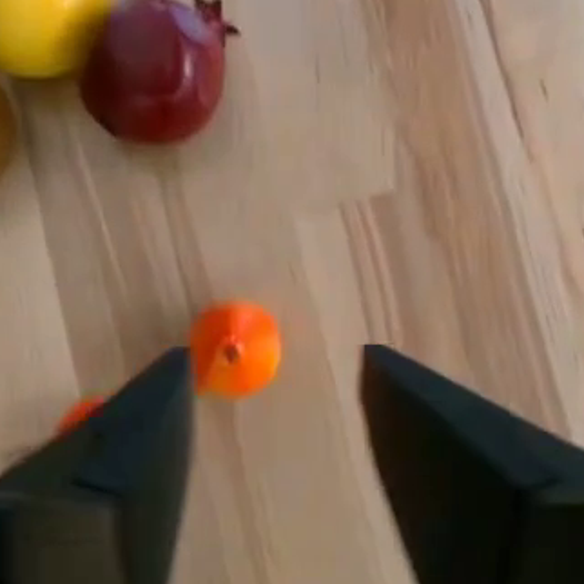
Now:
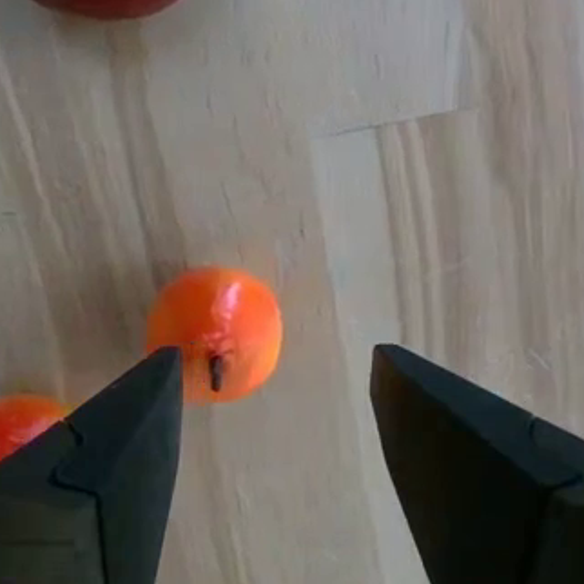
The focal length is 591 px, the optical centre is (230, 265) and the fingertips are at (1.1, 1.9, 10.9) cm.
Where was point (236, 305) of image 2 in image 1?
[247, 324]
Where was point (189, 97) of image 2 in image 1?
[211, 192]
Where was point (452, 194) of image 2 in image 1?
[399, 250]
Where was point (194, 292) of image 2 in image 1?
[218, 316]
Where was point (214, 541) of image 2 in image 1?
[242, 525]
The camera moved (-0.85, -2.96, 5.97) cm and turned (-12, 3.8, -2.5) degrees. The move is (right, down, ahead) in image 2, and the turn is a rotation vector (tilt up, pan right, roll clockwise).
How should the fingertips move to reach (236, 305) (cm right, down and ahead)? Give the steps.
Match in image 1: (247, 324)
Lens distortion: small
Without the rotation = (247, 324) rotated by (12, -3.8, 2.5) degrees = (208, 200)
Disparity in y = 200 - 305 = -105 px
Pixels from centre = 200 - 265 = -65 px
Depth = (focal length * move down - pixels from centre * move ahead) / disparity = (591 * (-2.96) - (-65) * 5.97) / (-105) = (-1749.36 - (-388.05)) / (-105) = -1361.31 / (-105) = 13.0 cm
Right of the camera = (x - centre x) * depth / focal length = (236 - 230) * 13.0 / 591 = 0.1 cm
Down from the camera = (y - centre y) * depth / focal length = (305 - 265) * 13.0 / 591 = 0.9 cm
Offset = (right, down, depth) - fingertips = (0.1, 0.9, 13.0) - (1.1, 1.9, 10.9) = (-1.0, -1.0, 2.1) cm
Between the fingers? no
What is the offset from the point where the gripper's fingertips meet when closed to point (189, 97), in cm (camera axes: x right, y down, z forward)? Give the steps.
Match in image 1: (211, 192)
Lens distortion: small
Without the rotation = (211, 192) rotated by (12, -3.8, 2.5) degrees = (176, 59)
Disparity in y = 59 - 97 = -38 px
Pixels from centre = 59 - 265 = -206 px
Depth = (focal length * move down - pixels from centre * move ahead) / disparity = (591 * (-2.96) - (-206) * 5.97) / (-38) = (-1749.36 - (-1229.82)) / (-38) = -519.54 / (-38) = 13.7 cm
Right of the camera = (x - centre x) * depth / focal length = (189 - 230) * 13.7 / 591 = -1.0 cm
Down from the camera = (y - centre y) * depth / focal length = (97 - 265) * 13.7 / 591 = -3.9 cm
Offset = (right, down, depth) - fingertips = (-1.0, -3.9, 13.7) - (1.1, 1.9, 10.9) = (-2.1, -5.8, 2.8) cm
Between the fingers? no
